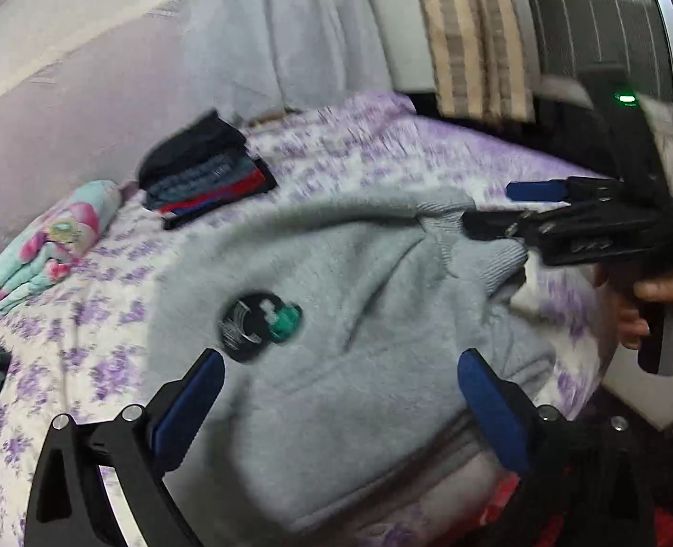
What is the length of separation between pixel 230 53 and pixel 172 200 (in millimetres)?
546

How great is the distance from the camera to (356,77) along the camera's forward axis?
34.81 inches

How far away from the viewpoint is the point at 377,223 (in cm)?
17.6

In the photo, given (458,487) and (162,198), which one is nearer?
(458,487)

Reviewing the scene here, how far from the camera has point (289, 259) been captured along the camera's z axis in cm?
16.3

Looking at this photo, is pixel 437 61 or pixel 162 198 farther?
pixel 437 61

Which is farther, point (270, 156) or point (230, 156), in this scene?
point (270, 156)

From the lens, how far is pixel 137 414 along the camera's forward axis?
0.061m

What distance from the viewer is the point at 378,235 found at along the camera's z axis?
17.3 centimetres

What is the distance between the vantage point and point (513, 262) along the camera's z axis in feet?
0.459

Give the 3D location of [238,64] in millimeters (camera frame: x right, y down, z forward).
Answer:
(-298, -624, 672)

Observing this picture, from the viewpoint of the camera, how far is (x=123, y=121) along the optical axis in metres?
0.614

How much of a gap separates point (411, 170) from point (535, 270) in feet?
1.185

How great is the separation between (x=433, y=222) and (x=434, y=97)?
0.861 m

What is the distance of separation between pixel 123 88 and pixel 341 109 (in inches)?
28.26

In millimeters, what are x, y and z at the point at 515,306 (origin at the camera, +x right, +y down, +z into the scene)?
(145, 27, 204)

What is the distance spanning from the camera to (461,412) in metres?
0.103

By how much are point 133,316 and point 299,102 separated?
32.24 inches

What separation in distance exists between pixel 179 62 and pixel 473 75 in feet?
2.765

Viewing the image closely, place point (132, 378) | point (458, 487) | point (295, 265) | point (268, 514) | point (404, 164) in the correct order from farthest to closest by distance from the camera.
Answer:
1. point (404, 164)
2. point (132, 378)
3. point (295, 265)
4. point (458, 487)
5. point (268, 514)

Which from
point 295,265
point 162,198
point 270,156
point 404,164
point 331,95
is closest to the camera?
point 295,265

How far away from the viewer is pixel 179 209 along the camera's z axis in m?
0.489

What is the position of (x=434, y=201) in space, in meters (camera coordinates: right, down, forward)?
(0.064, -0.047, 0.179)
